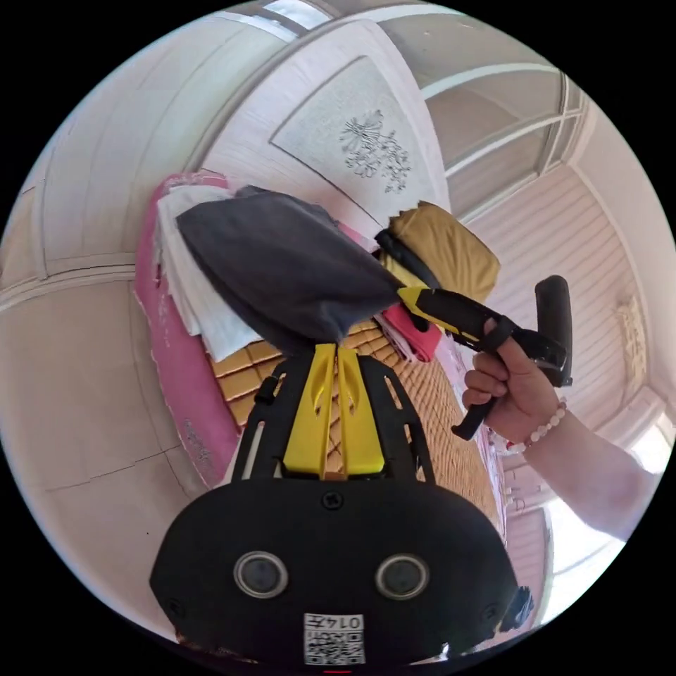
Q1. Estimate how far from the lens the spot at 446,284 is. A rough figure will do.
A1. Close to 52cm.

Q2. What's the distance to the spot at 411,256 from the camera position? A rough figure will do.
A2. Estimated at 49cm.

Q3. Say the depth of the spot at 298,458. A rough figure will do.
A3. Close to 6cm.

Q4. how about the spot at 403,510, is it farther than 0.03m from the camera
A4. Yep.

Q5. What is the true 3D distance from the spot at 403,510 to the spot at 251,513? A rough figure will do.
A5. ~4cm

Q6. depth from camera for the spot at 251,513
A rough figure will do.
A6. 4cm, roughly.

